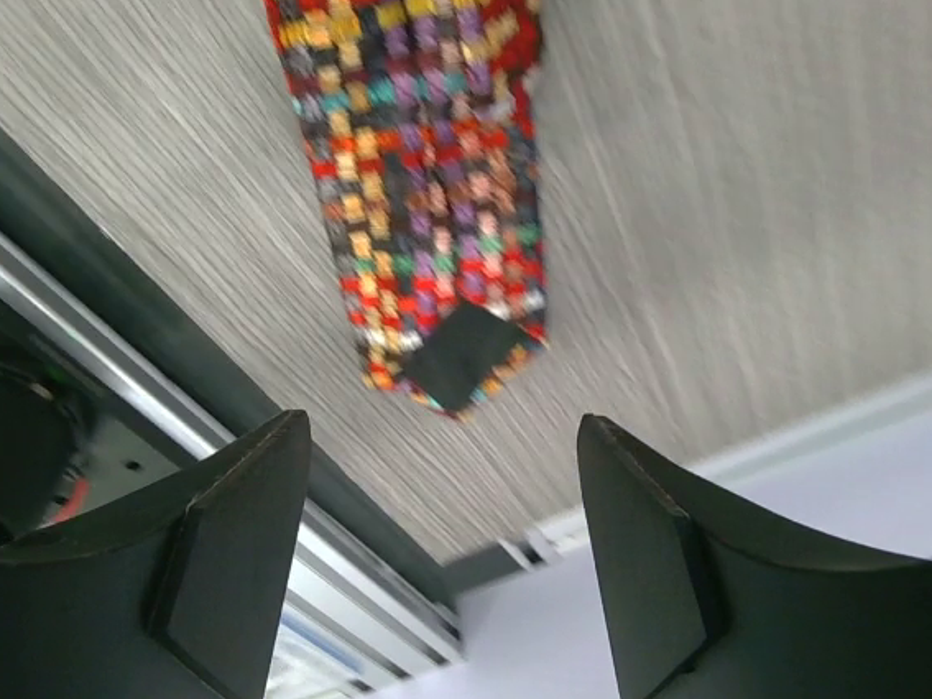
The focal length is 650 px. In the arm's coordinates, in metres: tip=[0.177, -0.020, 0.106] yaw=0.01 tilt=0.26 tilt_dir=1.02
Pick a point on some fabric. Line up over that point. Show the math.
Fabric: at (408, 53)
Where the gripper would land: (409, 244)
Offset right in the picture ≈ 0.002 m
Offset up in the picture ≈ 0.061 m
Picture right, in the arm's axes = (cos(yaw), sin(yaw)) = (cos(0.01), sin(0.01)) = (1.000, 0.010)
Picture up, in the arm's axes = (-sin(yaw), cos(yaw)) = (-0.010, 1.000)
Move = offset right × picture right + offset up × picture up = 0.002 × (1.000, 0.010) + 0.061 × (-0.010, 1.000) = (0.001, 0.061) m
Goal = tip + move = (0.177, -0.020) + (0.001, 0.061) = (0.178, 0.041) m
Length of the move = √(0.001² + 0.061²) = 0.061 m
Lined up before the move (within 0.02 m)? 0.061 ≥ 0.02, so no
